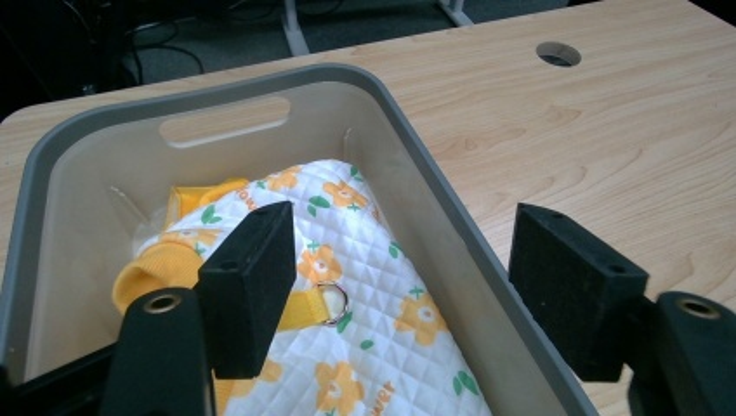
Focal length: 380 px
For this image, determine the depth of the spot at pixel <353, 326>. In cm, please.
Looks like 21.0 cm.
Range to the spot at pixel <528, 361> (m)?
Looks like 0.154 m.
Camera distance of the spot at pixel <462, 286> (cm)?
Roughly 18.9 cm from the viewpoint.
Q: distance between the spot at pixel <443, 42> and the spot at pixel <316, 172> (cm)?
Around 27.0 cm, point to point.
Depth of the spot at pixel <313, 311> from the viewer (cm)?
I'd say 21.2 cm.
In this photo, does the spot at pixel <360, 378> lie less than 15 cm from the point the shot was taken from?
no
